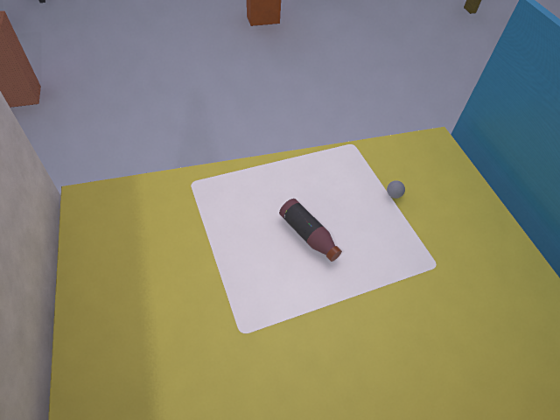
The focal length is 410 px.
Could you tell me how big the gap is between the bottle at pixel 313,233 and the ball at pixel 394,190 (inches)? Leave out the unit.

7.4

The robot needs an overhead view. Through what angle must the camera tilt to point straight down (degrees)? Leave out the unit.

38

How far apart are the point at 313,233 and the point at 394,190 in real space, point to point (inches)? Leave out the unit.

9.0

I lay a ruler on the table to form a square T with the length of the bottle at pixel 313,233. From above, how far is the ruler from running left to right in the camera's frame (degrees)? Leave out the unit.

42

